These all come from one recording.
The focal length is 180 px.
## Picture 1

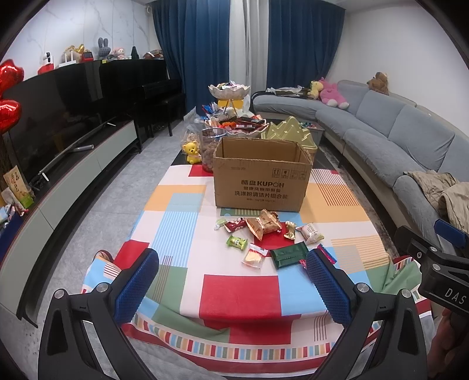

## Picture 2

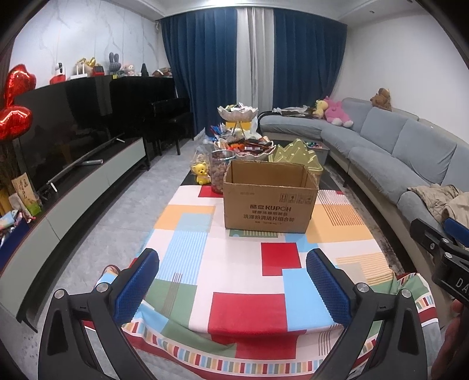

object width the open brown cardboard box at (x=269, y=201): 23.1 cm
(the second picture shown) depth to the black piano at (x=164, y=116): 184.6 cm
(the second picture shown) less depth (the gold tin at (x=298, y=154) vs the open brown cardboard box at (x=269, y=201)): The open brown cardboard box
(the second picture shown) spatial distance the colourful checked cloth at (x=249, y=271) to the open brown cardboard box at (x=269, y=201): 17.5 cm
